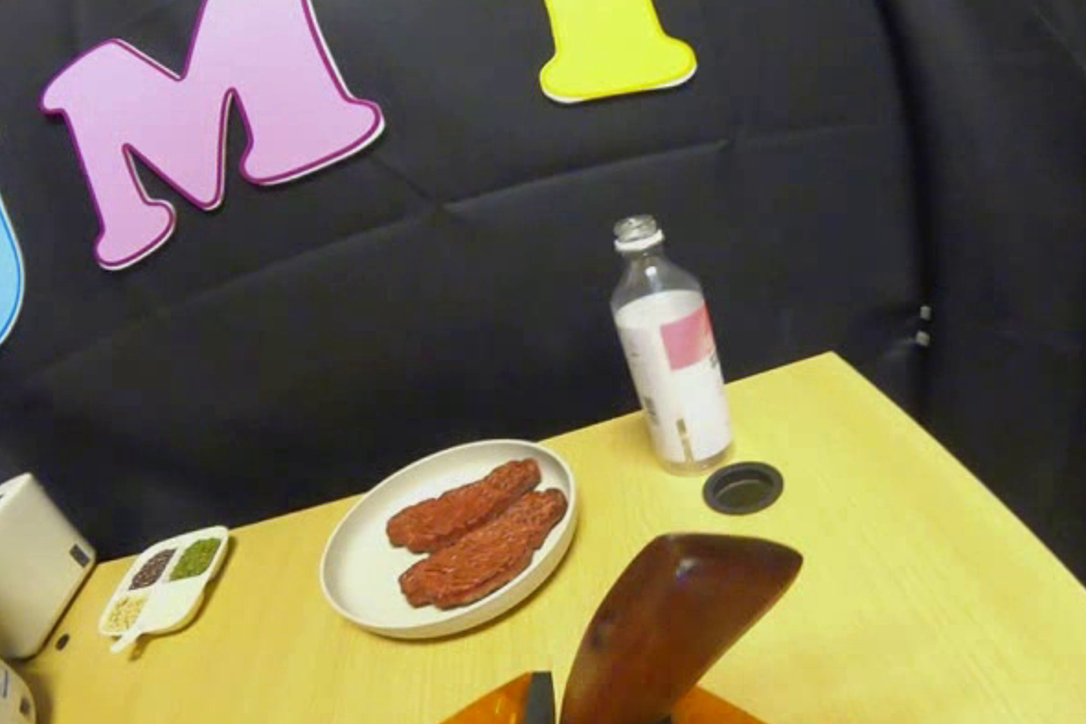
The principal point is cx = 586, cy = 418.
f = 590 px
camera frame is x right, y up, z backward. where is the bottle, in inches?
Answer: (1.9, 3.5, -14.5)
